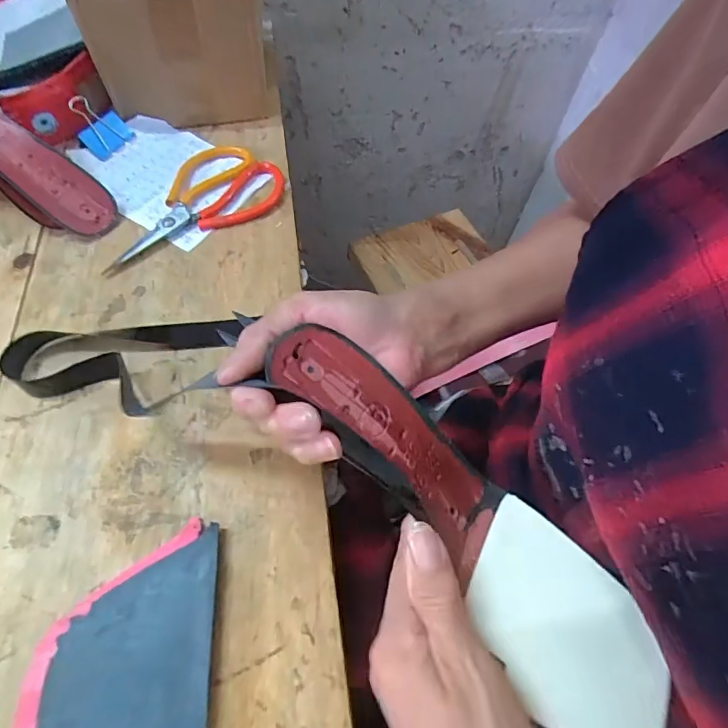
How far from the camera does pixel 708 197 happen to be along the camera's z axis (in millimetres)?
183

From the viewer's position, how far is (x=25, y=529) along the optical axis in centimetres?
32.8

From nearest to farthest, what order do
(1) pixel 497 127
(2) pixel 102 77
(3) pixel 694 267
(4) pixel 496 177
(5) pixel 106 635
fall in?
(3) pixel 694 267
(5) pixel 106 635
(2) pixel 102 77
(1) pixel 497 127
(4) pixel 496 177

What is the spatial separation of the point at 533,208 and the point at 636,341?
0.861m

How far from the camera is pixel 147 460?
351mm

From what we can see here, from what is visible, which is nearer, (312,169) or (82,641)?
(82,641)

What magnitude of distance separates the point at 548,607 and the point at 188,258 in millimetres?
385

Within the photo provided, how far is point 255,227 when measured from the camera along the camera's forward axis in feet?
1.509

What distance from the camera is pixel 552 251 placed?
33.5 centimetres

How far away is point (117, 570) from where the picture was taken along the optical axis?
0.319 m

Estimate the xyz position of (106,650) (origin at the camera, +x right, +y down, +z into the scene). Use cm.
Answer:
(-14.7, 15.9, 28.9)

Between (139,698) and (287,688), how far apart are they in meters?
0.080

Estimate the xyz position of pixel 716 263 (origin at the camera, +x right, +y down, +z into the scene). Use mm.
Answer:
(131, -39, 181)

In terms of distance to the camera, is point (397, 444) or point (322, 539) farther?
point (322, 539)

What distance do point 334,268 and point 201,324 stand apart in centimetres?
72.4

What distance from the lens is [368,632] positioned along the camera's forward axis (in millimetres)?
383

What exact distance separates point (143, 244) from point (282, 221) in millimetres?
132

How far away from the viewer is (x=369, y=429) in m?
0.261

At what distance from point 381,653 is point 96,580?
197mm

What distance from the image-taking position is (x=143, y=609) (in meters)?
0.300

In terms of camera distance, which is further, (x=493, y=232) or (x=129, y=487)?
(x=493, y=232)

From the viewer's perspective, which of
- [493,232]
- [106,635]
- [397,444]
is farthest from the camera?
[493,232]

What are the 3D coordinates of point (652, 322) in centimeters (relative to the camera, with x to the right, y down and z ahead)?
(11.7, -1.8, 20.0)
